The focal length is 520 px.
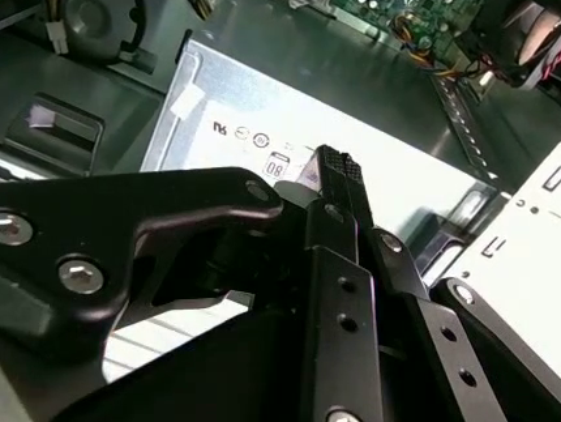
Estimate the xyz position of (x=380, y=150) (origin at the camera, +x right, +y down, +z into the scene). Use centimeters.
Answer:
(4.0, -2.4, 20.8)

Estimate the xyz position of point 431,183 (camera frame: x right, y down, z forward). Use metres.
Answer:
(0.063, -0.011, 0.214)

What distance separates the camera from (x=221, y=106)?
8.02 inches

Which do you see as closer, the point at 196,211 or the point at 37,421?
the point at 37,421

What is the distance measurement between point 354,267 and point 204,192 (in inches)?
1.32

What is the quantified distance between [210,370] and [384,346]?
36mm

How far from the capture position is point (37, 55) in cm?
32.6

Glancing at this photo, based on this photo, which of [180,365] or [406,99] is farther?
[406,99]

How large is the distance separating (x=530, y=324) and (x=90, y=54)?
0.430m

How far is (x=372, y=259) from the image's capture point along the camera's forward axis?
115mm

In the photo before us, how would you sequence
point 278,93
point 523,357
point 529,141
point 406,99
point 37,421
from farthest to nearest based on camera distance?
point 406,99, point 529,141, point 278,93, point 523,357, point 37,421

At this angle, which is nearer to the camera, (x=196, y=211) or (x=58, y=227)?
(x=58, y=227)

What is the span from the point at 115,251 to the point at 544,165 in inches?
6.57

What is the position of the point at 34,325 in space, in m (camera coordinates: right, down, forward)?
(-0.032, 0.015, 0.068)

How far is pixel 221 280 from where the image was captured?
11.3cm

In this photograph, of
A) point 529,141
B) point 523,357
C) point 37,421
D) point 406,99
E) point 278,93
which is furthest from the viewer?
point 406,99

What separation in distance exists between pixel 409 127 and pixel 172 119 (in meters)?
0.100

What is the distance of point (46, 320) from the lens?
0.220ft

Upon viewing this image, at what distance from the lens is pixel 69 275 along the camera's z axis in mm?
72

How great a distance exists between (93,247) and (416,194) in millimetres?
164

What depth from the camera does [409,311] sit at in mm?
95

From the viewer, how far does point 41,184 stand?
85 millimetres

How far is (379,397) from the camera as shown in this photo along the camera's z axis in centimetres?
7.1
